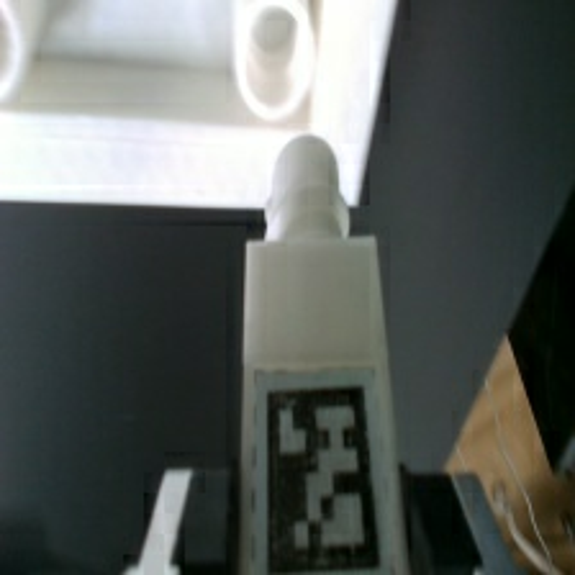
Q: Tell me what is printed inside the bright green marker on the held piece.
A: The marker isn't green; it's a black-and-white square pattern.
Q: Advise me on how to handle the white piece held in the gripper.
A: Grip its flat sides, keeping the rounded tip clear.
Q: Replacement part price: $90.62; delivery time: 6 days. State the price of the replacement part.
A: $90.62
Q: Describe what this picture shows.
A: A gripper holds a white block with a rounded tip and a black-and-white square-patterned marker, over a dark grey surface with a bright white structure with round openings ahead.
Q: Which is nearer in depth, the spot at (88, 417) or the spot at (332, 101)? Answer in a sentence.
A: Between the spot at (88, 417) and the spot at (332, 101), the one more in the foreground is the spot at (332, 101).
